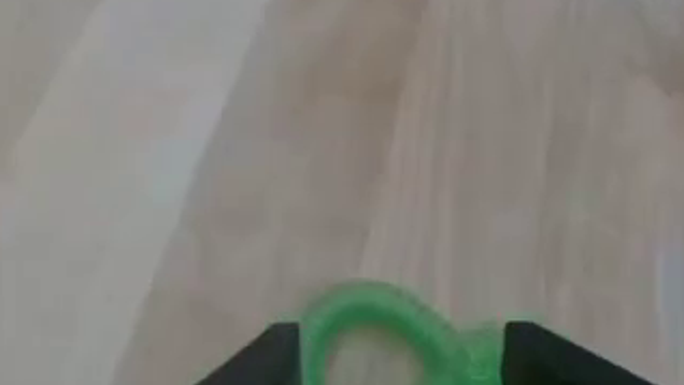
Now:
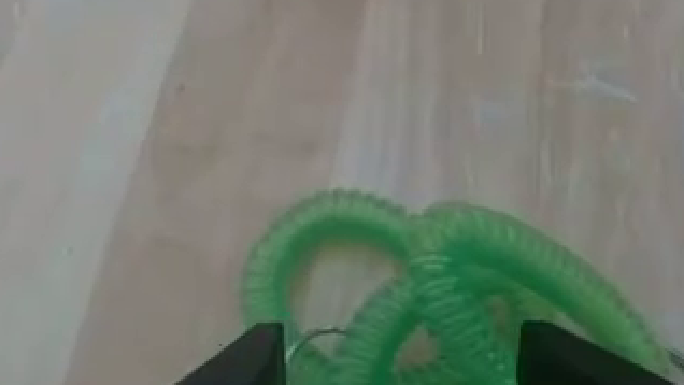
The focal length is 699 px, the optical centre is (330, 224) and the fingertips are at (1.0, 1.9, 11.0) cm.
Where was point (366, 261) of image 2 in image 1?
[387, 347]
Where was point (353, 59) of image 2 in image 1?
[384, 157]
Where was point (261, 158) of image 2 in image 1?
[295, 236]
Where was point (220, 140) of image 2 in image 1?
[257, 214]
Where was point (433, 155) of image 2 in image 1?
[450, 260]
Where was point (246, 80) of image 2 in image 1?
[285, 160]
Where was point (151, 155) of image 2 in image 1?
[191, 218]
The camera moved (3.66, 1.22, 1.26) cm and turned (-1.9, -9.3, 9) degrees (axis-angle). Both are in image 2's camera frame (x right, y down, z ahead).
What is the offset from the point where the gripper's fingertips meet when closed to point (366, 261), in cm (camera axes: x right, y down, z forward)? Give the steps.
In image 1: (387, 347)
Lens distortion: small
With the camera's turn undone = (387, 347) rotated by (1.9, 9.3, -9) degrees = (520, 307)
Shift in x = 520 - 366 = 154 px
Pixels from centre = 520 - 330 = 190 px
Depth = (focal length * move right - pixels from centre * move ahead) / shift = (699 * 3.66 - 190 * 1.26) / 154 = (2558.34 - 239.4) / 154 = 2318.94 / 154 = 15.1 cm
Right of the camera = (x - centre x) * depth / focal length = (366 - 330) * 15.1 / 699 = 0.8 cm
Down from the camera = (y - centre y) * depth / focal length = (261 - 224) * 15.1 / 699 = 0.8 cm
Offset = (right, down, depth) - fingertips = (0.8, 0.8, 15.1) - (1.0, 1.9, 11.0) = (-0.2, -1.1, 4.1) cm
Between the fingers? no
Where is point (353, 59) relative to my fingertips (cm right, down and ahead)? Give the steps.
In image 1: (384, 157)
Lens distortion: small
With the camera's turn undone = (384, 157) rotated by (1.9, 9.3, -9) degrees = (487, 115)
Shift in x = 487 - 353 = 134 px
Pixels from centre = 487 - 330 = 157 px
Depth = (focal length * move right - pixels from centre * move ahead) / shift = (699 * 3.66 - 157 * 1.26) / 134 = (2558.34 - 197.82) / 134 = 2360.52 / 134 = 17.6 cm
Right of the camera = (x - centre x) * depth / focal length = (353 - 330) * 17.6 / 699 = 0.6 cm
Down from the camera = (y - centre y) * depth / focal length = (59 - 224) * 17.6 / 699 = -4.2 cm
Offset = (right, down, depth) - fingertips = (0.6, -4.2, 17.6) - (1.0, 1.9, 11.0) = (-0.4, -6.1, 6.6) cm
Between the fingers? no
